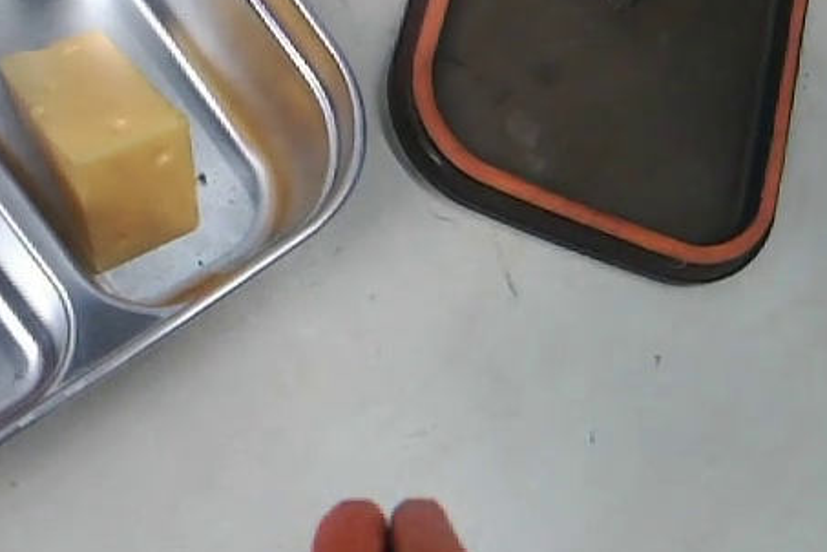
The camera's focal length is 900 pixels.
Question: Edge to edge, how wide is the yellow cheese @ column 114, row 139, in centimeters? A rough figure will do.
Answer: 4 cm.

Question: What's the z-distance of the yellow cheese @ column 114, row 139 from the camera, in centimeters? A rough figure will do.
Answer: 23 cm.

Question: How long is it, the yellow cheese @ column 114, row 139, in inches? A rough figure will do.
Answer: 3 in.

